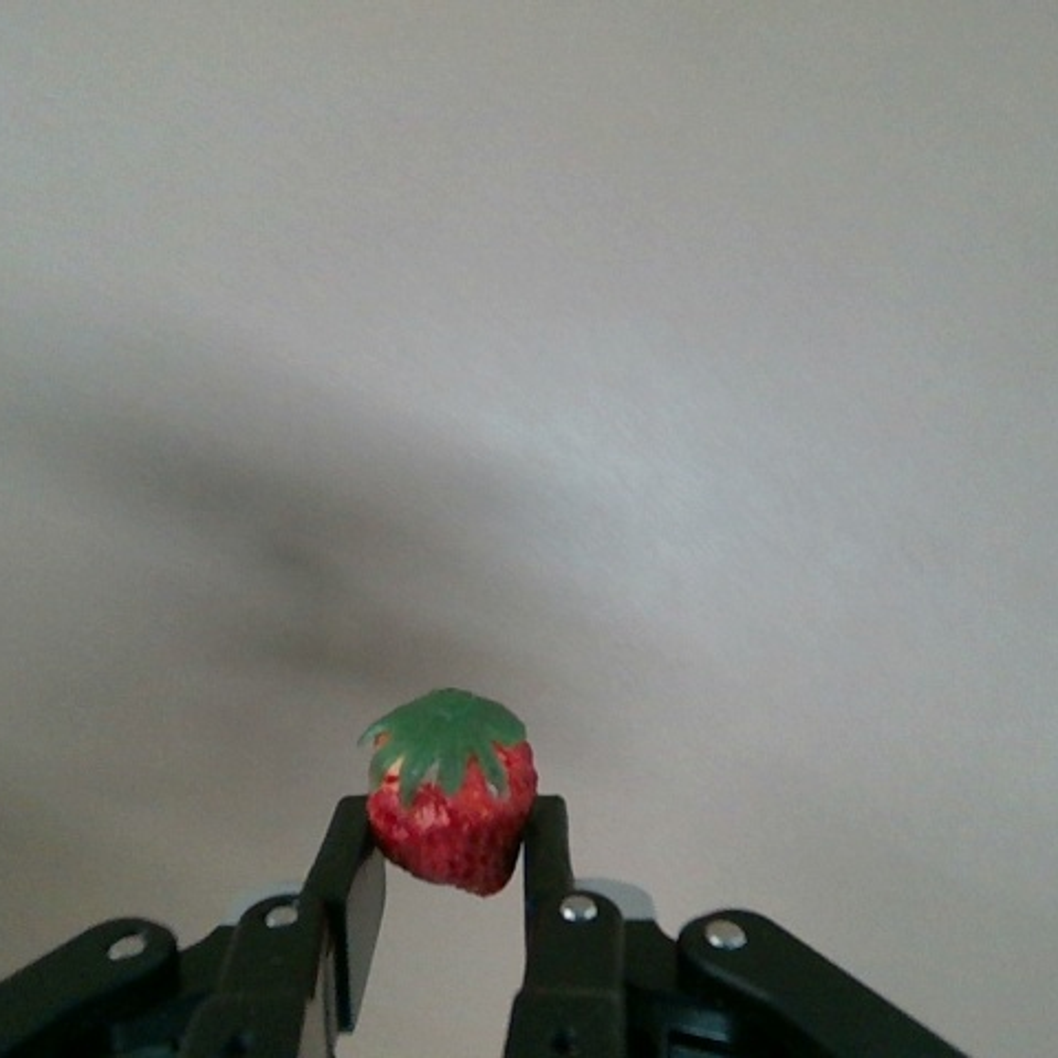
- the small red strawberry at pixel [450, 765] distance from viewpoint: 139 millimetres.
- the small red strawberry at pixel [450, 765]_width: 28 millimetres.
